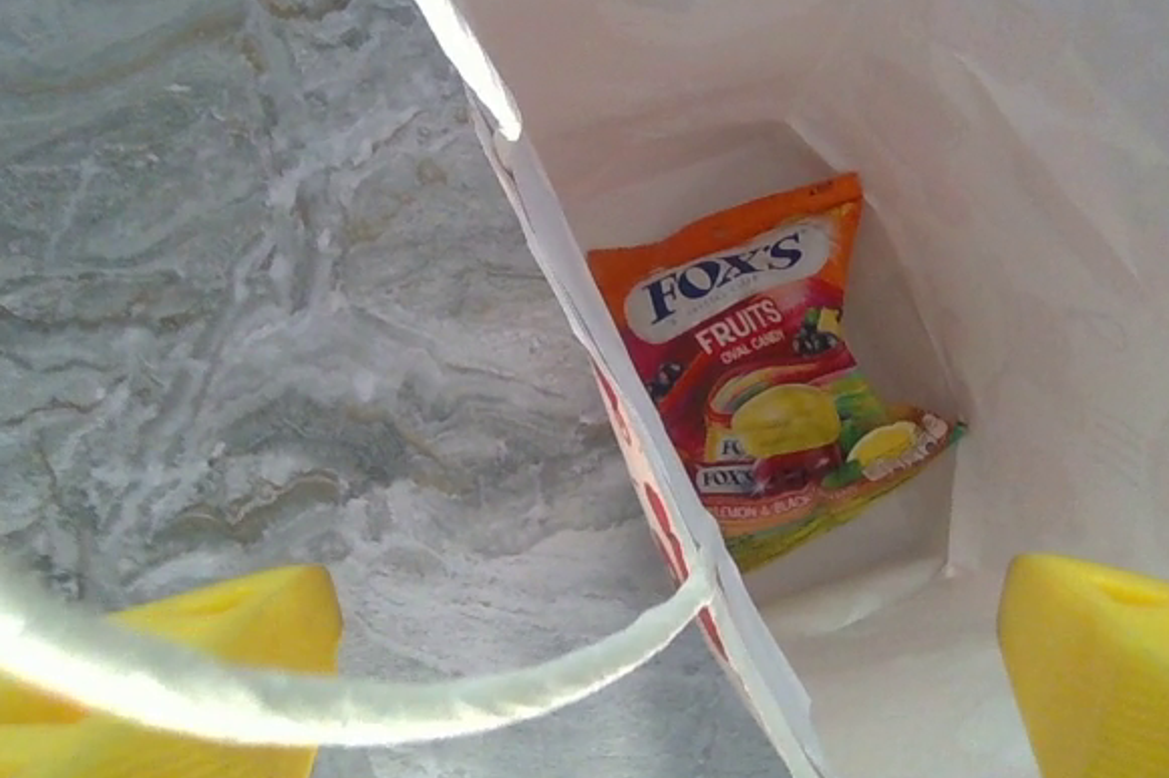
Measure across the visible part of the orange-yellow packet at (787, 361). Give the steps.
Real span ≈ 14.4 cm
Opposite edges: (719, 213), (857, 513)
Apparent span = sqrt((857 - 719)^2 + (513 - 213)^2) = 330 px
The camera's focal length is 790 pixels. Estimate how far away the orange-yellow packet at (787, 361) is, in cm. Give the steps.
Distance from the camera = focal length * real span / apparent span = 790 * 14.4 / 330 = 34.5 cm
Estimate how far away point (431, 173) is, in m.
0.397
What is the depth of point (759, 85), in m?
0.314
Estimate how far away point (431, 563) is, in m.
0.362
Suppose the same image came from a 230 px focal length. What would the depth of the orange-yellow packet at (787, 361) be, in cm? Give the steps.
Distance from the camera = focal length * real span / apparent span = 230 * 14.4 / 330 = 10.0 cm
